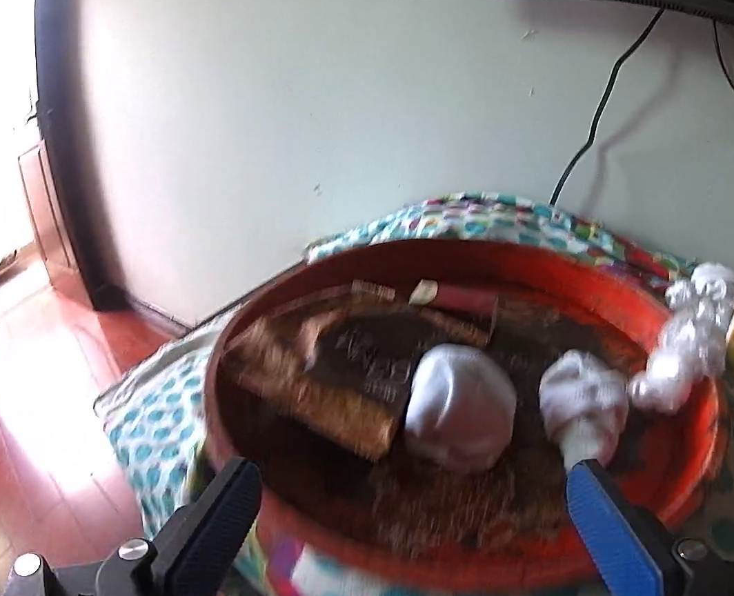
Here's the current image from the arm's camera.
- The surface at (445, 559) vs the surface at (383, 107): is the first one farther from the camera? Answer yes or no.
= No
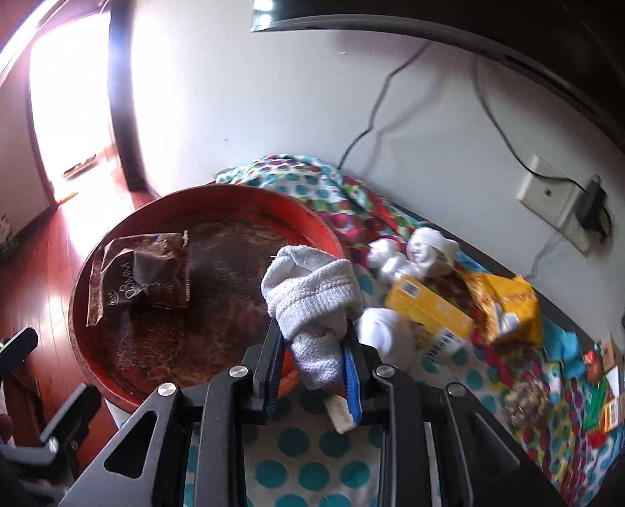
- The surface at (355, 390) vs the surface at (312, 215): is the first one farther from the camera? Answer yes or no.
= No
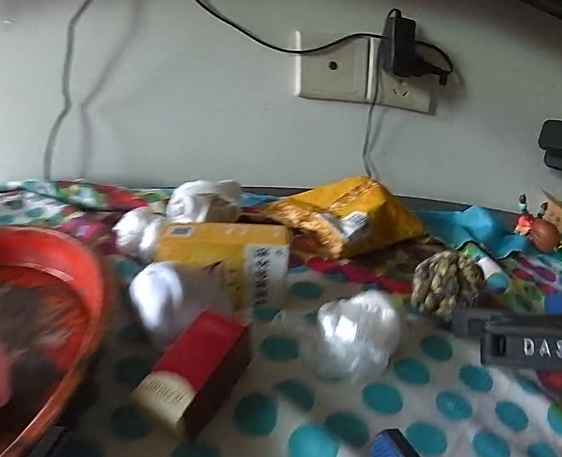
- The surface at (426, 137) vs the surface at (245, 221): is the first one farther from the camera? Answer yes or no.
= Yes
